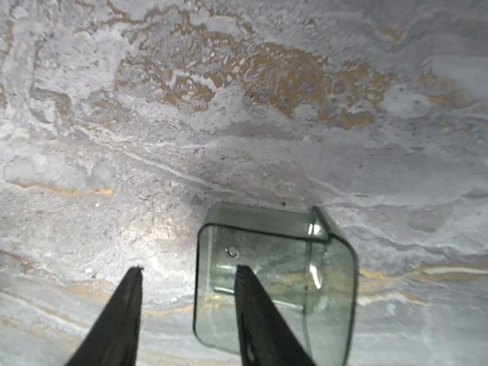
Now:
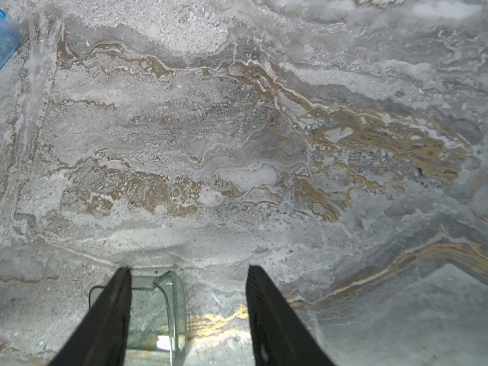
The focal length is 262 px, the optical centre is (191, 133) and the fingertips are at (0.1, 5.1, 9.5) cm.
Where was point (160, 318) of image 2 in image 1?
[282, 264]
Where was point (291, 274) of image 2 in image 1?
out of view
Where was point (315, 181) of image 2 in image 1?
out of view
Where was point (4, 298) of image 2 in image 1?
[25, 208]
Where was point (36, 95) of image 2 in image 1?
out of view
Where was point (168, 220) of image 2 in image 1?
[316, 130]
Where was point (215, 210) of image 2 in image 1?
[408, 125]
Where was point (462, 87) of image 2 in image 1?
out of view
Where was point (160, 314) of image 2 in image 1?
[283, 259]
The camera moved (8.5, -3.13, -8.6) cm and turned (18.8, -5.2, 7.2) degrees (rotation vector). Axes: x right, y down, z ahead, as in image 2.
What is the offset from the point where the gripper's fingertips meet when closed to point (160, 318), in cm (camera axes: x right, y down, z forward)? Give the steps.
Match in image 1: (282, 264)
Lens distortion: small
Corrected for the turn = (282, 264) rotated by (-18.8, 5.2, -7.2) degrees = (367, 389)
Shift in x = 367 - 160 = 207 px
Pixels from centre = 367 - 191 = 176 px
Depth = (focal length * move right - pixels from centre * move ahead) / shift = (262 * 8.5 - 176 * (-8.6)) / 207 = (2227 - (-1513.6)) / 207 = 3740.6 / 207 = 18.1 cm
Right of the camera ≈ -2.2 cm
Down from the camera ≈ 11.9 cm
From the fingertips = (right, down, depth) - fingertips = (-2.2, 11.9, 18.1) - (0.1, 5.1, 9.5) = (-2.3, 6.8, 8.6) cm
Between the fingers? no
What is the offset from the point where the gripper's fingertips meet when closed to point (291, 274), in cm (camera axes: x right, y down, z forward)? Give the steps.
Match in image 1: out of view, so can't triangulate
Depth ≈ 16.4 cm
Right of the camera ≈ 6.3 cm
Down from the camera ≈ 8.2 cm
From the fingertips = (right, down, depth) - fingertips = (6.3, 8.2, 16.4) - (0.1, 5.1, 9.5) = (6.2, 3.1, 6.9) cm
Between the fingers? no
